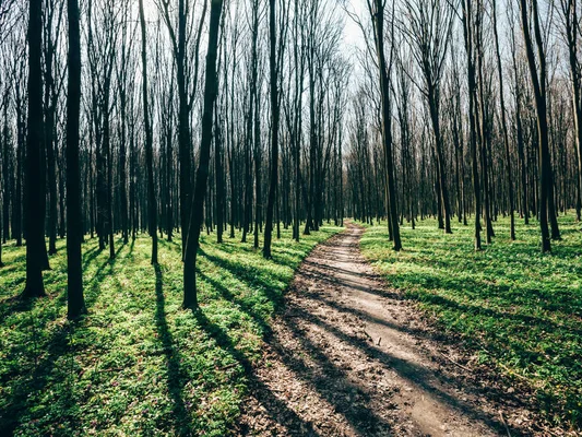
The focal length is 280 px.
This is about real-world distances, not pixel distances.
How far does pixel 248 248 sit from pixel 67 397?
1285 centimetres

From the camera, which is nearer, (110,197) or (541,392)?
(541,392)

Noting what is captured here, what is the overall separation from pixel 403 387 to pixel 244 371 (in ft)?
7.70

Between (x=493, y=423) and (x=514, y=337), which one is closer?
(x=493, y=423)

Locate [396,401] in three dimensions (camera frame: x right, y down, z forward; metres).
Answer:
(1.38, 2.38, 3.64)

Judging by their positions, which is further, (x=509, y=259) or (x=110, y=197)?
(x=110, y=197)

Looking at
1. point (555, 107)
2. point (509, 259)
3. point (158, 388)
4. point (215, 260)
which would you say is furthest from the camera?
point (555, 107)

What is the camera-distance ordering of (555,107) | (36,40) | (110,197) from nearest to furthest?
1. (36,40)
2. (110,197)
3. (555,107)

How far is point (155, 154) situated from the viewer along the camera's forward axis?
4791 cm

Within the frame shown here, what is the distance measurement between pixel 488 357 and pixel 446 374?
29.9 inches

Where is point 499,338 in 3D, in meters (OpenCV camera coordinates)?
(3.46, 1.98, 4.59)

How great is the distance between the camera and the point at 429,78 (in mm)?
18936

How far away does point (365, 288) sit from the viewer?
27.1 feet

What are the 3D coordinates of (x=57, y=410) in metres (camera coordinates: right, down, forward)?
(-3.02, 2.48, 3.71)

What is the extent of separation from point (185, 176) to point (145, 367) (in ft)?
31.8

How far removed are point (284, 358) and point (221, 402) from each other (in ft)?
4.60

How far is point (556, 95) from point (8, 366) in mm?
43252

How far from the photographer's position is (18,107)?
1912 cm

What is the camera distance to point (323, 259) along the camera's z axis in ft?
43.8

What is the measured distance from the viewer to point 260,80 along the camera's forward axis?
22133 millimetres

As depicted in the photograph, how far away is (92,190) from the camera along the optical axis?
1097 inches

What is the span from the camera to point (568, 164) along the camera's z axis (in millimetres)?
44160

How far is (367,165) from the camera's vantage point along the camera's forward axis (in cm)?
4086
